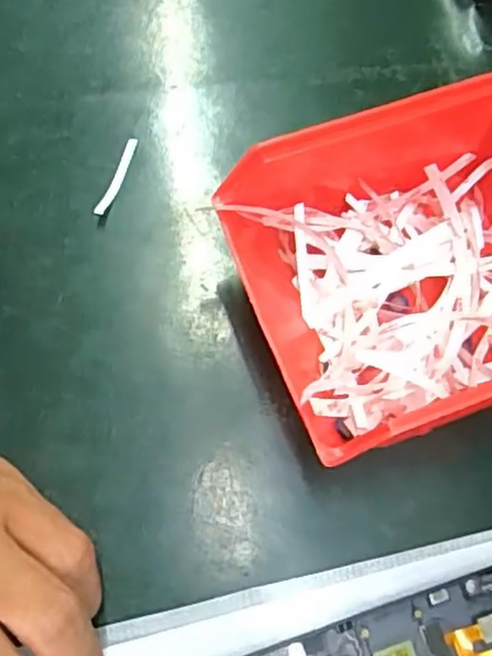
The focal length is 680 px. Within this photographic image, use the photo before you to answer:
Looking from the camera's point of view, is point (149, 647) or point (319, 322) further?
point (319, 322)

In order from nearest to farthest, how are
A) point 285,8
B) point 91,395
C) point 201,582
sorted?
point 201,582 → point 91,395 → point 285,8

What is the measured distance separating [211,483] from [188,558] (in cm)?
3.0

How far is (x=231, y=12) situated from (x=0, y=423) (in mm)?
252

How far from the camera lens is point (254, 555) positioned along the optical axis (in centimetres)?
26.1

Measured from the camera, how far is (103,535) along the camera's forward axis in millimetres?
264

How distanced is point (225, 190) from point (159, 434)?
104mm

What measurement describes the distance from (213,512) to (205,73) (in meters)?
0.22

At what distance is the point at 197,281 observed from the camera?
30.5 cm

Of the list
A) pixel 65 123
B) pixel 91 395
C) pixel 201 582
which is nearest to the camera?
pixel 201 582

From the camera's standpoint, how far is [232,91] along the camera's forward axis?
35.0 centimetres

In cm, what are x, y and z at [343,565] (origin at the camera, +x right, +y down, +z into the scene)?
(3.7, 8.9, 25.8)

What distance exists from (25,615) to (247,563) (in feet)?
0.28

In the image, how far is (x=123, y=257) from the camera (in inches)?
12.18

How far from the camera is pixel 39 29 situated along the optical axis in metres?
0.36

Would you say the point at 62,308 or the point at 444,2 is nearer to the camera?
the point at 62,308

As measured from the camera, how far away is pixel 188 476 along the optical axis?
10.79 inches

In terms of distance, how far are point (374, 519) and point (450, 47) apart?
253 mm

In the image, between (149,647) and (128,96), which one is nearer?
(149,647)

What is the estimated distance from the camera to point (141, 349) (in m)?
0.29

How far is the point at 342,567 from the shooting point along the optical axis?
25.8 centimetres

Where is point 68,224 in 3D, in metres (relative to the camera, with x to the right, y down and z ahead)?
(-0.083, -0.049, 0.316)

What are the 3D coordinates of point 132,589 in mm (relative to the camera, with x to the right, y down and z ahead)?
(-42, 97, 255)
